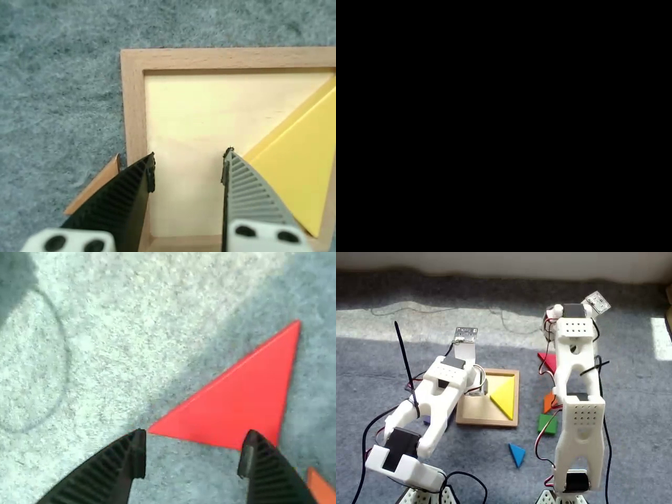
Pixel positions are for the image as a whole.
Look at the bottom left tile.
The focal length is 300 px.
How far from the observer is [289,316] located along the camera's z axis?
0.480ft

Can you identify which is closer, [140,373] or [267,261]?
[267,261]

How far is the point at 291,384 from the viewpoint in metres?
0.154

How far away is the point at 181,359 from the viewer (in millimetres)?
164

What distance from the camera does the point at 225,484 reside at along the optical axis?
0.176 metres

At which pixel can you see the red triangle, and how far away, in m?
(238, 401), 0.157 m

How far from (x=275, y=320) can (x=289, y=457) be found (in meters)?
0.073

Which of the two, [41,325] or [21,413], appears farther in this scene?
[21,413]

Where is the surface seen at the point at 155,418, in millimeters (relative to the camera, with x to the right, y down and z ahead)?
(-7, 24, 177)

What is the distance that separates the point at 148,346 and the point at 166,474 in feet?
0.259

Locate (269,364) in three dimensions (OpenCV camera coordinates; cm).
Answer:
(4.9, -0.6, 14.8)

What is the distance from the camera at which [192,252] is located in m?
0.149

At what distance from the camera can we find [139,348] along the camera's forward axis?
0.553 ft

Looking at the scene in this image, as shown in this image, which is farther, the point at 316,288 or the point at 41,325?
the point at 41,325

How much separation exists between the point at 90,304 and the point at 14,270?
1.95 inches

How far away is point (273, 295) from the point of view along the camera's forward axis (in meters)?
0.145

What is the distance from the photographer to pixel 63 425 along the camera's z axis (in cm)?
19.4

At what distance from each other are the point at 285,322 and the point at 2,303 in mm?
160
